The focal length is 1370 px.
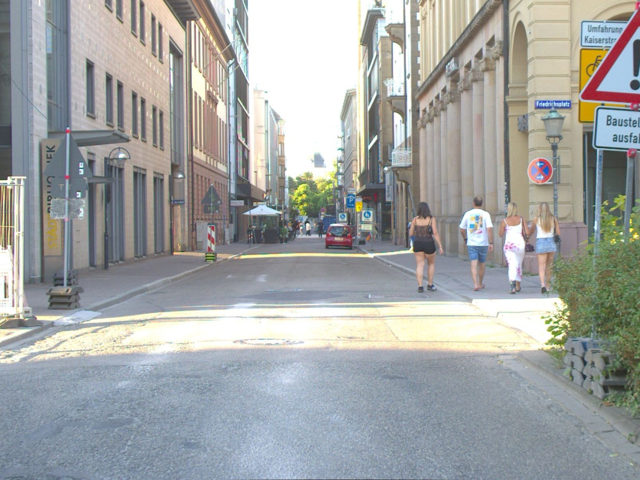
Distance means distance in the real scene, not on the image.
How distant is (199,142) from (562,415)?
5962cm

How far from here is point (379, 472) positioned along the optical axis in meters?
8.12

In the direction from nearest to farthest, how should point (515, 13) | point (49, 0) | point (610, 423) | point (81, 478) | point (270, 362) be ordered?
point (81, 478)
point (610, 423)
point (270, 362)
point (49, 0)
point (515, 13)

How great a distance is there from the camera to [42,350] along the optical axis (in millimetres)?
16010

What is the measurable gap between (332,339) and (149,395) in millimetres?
4491

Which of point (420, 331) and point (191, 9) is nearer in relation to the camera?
point (420, 331)

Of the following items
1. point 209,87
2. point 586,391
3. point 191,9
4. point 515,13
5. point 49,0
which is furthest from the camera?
point 209,87

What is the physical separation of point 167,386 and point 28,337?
5.95 m

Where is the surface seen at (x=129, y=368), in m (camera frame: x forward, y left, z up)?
(13.50, 1.87, -1.25)

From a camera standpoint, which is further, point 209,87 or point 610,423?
point 209,87

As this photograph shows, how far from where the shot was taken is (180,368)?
13.5 m

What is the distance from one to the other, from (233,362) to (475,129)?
32384mm

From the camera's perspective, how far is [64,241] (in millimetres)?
31877

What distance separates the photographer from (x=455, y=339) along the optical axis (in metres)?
16.1

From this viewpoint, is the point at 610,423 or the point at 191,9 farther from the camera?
the point at 191,9

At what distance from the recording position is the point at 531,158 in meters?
35.2

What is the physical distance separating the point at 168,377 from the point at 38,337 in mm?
5595

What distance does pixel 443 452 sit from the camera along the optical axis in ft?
28.8

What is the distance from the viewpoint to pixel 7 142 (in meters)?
31.4

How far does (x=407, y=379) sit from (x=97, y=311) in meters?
10.8

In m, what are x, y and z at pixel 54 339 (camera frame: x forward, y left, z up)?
(17.66, 3.42, -1.26)

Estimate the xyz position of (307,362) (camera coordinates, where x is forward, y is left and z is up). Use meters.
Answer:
(13.70, 0.12, -1.21)

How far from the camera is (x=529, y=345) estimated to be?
15.7 meters
